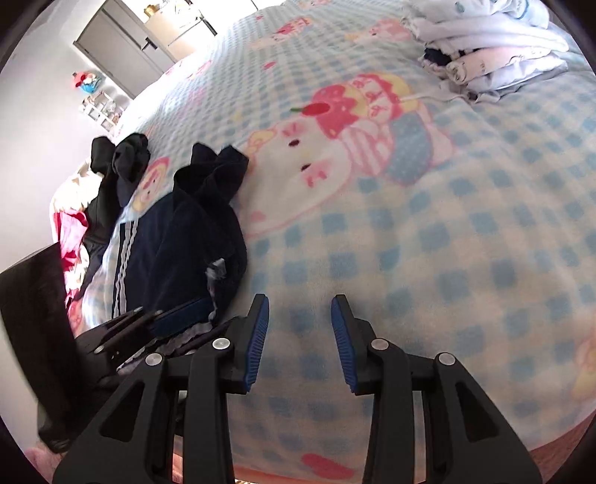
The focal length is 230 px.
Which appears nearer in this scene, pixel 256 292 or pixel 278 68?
pixel 256 292

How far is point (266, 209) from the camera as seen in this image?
18.7cm

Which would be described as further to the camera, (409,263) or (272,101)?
(272,101)

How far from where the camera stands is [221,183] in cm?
20.3

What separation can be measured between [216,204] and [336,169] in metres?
0.10

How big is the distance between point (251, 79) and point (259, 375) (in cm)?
46.6

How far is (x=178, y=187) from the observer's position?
19.2 cm

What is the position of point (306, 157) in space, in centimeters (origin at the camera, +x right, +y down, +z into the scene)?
(0.9, -7.7, 19.5)

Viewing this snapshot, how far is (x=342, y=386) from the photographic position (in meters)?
0.11

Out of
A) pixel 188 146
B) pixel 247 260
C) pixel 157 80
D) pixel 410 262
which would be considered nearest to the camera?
pixel 410 262

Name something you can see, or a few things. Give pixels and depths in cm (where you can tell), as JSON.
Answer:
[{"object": "cabinet", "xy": [123, 52]}, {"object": "garment", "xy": [179, 238], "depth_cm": 17.4}]

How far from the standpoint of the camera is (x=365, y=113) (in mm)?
192

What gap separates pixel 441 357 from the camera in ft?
0.21

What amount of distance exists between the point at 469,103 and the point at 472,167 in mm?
106

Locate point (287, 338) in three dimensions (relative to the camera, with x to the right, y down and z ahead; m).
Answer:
(-0.006, 0.059, 0.131)

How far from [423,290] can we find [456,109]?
0.575 feet

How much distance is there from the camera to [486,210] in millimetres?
96

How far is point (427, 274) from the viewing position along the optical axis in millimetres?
104
